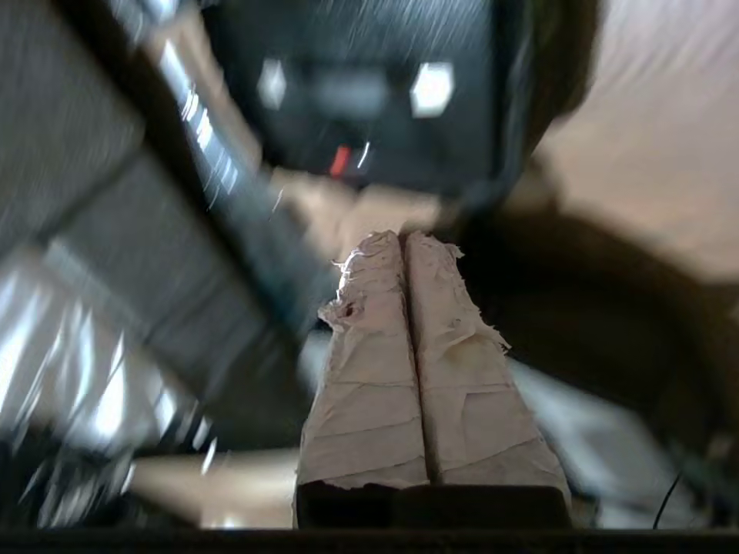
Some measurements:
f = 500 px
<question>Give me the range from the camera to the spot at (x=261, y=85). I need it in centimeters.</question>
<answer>about 50.1cm</answer>
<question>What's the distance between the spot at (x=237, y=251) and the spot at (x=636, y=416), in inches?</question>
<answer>about 27.4in</answer>
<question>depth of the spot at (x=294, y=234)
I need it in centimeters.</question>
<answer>about 87.8cm</answer>
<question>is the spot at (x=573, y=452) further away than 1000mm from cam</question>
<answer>no</answer>
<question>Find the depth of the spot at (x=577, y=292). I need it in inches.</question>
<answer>about 25.2in</answer>
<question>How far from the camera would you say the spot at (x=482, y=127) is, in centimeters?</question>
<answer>about 41.3cm</answer>
